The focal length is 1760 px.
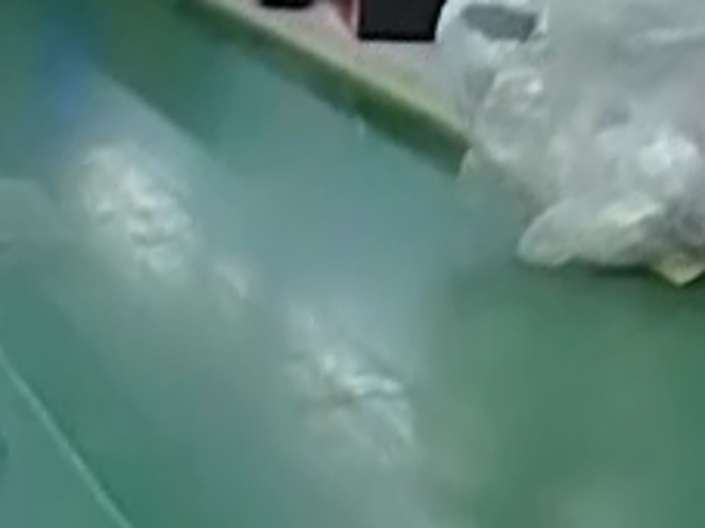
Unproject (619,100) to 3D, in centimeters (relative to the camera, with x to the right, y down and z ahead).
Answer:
(15.8, -9.7, 104.9)

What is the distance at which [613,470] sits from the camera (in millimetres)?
1018

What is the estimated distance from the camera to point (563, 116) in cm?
103.2

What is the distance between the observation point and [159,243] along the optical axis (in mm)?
1038

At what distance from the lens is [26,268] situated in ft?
3.15

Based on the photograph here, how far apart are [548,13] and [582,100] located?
0.08 m

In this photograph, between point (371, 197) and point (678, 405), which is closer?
point (678, 405)

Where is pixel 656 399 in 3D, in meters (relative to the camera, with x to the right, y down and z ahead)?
(0.173, 0.077, 1.004)

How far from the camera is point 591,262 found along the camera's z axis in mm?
987

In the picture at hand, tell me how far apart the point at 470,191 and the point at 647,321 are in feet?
0.41

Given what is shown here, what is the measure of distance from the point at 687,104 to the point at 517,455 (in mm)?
242

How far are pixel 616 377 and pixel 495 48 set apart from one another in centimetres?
20.8

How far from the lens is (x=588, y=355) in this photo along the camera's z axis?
39.51 inches

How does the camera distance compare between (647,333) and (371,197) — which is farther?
(371,197)

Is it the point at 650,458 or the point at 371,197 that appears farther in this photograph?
the point at 371,197

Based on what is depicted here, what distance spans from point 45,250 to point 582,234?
29.6 centimetres

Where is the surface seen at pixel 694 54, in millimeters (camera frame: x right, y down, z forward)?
(203, -124, 1054)

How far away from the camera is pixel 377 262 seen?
1291mm

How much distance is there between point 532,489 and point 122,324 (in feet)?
0.84

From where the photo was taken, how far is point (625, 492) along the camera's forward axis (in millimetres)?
1026

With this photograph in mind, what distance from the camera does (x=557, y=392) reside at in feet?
3.33
